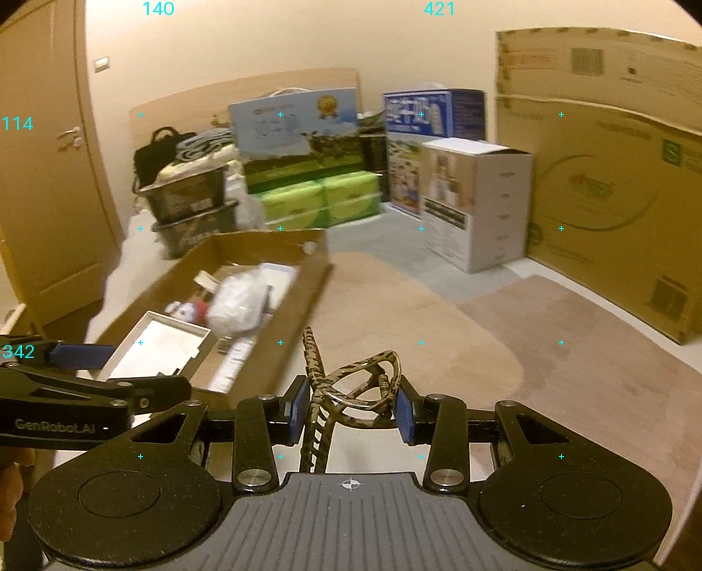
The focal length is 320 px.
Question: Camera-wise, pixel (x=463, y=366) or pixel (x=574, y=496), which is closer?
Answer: Pixel (x=574, y=496)

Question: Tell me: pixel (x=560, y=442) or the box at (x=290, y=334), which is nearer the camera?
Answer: Pixel (x=560, y=442)

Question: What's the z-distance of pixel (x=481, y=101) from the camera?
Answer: 18.7 in

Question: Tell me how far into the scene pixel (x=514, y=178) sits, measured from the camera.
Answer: 16.4 in

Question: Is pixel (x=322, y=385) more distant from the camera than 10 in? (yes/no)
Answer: No

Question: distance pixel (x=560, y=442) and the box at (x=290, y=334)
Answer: 12.6 in

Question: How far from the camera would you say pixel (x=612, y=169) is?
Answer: 11.8 in

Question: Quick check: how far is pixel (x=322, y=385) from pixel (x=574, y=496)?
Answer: 3.9 in

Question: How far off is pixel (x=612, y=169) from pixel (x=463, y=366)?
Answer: 13.0 in

